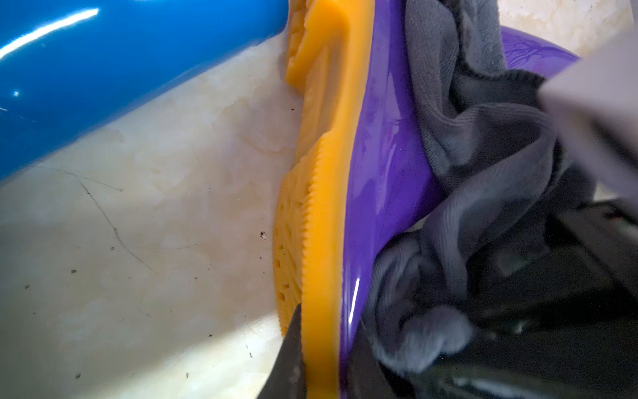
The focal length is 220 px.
Pixel 128,58 has a depth from the camera of 9.1 cm.
The distance between the camera and pixel 73,161 comes out to 11.0 cm.
Of pixel 199,124 and pixel 120,62, the one farther from the camera is pixel 199,124.
